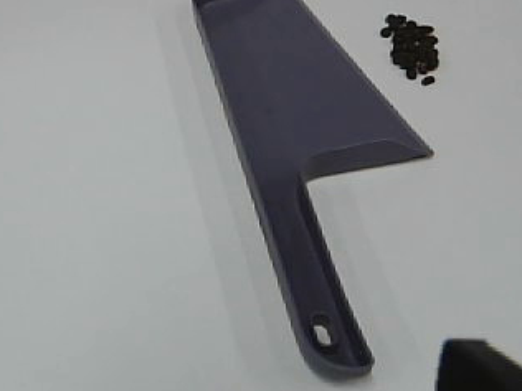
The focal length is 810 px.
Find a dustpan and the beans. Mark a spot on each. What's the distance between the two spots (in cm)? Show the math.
Dustpan: at (296, 101), depth ≈ 52.6 cm
Beans: at (412, 43), depth ≈ 55.7 cm
Offset in the image plane ≈ 9.3 cm
Depth offset = 55.7 - 52.6 = 3.1 cm
Total distance = √(offset in the image plane² + depth offset²) = √(9.3² + 3.1²) = 9.8 cm
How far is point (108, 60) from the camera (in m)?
0.571
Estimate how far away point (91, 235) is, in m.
0.466
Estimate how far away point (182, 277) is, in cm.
44.3
